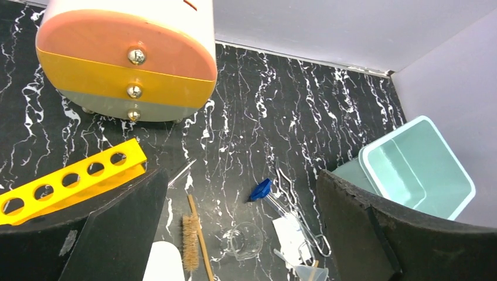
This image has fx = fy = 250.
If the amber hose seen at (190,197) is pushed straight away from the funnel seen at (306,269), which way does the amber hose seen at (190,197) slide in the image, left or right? Left
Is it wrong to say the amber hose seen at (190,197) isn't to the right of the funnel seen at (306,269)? No
